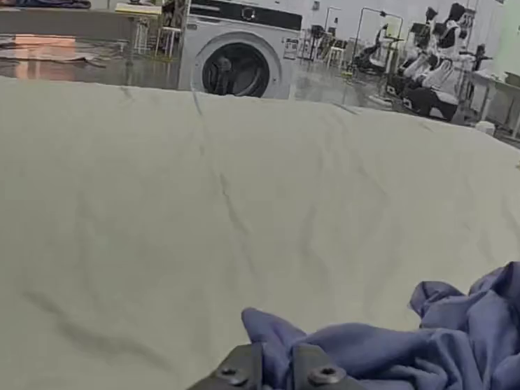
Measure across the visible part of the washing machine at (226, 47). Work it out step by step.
Physical size ≈ 57.9 cm
Opposite edges: (184, 41), (296, 57)
Size in the image = √((296 − 184)² + (57 − 41)²) = 113 px
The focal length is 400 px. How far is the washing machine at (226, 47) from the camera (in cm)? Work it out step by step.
Distance from the camera = focal length × physical size ÷ size in the image = 400 × 57.9 ÷ 113 = 205.0 cm
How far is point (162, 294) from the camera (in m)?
0.290
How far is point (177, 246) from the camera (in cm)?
35.3
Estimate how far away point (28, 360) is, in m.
0.200
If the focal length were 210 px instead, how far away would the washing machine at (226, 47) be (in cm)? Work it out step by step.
Distance from the camera = focal length × physical size ÷ size in the image = 210 × 57.9 ÷ 113 = 107.6 cm
